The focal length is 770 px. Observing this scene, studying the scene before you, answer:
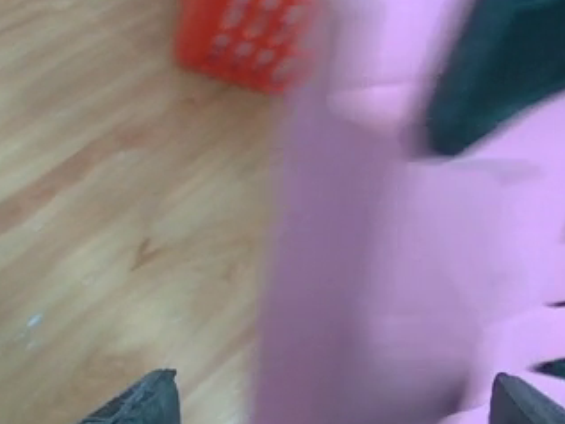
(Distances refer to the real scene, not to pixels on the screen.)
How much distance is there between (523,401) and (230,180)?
390 millimetres

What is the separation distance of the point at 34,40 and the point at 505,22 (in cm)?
38.8

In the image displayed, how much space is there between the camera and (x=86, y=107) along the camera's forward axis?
0.482 meters

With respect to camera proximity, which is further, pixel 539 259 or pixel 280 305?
pixel 539 259

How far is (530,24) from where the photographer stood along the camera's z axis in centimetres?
15.8

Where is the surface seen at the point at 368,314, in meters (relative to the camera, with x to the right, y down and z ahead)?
(0.019, 0.023, 0.169)

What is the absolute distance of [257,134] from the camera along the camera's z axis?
526 millimetres

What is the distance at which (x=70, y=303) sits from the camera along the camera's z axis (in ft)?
1.418

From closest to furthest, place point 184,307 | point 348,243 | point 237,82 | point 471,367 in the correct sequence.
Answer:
point 348,243 < point 471,367 < point 184,307 < point 237,82

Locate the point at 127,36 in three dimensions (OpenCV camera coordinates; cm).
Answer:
(-9.7, -11.0, 51.3)

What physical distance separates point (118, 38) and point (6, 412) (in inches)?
9.54

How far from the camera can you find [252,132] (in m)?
0.525

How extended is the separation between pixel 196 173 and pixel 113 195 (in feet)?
0.184

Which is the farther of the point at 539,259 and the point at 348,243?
the point at 539,259

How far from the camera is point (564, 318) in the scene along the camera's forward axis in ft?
0.806

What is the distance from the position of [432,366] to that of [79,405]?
271 mm

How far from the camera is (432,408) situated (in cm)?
20.0

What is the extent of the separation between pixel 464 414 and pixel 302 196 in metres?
0.103

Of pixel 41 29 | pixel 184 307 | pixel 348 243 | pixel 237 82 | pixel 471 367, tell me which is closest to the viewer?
pixel 348 243

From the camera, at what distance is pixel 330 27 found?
5.44 inches

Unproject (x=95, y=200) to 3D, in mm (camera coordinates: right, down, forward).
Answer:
(-108, -5, 461)

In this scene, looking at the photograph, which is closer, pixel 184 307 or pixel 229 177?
pixel 184 307

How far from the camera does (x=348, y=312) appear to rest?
0.166 meters
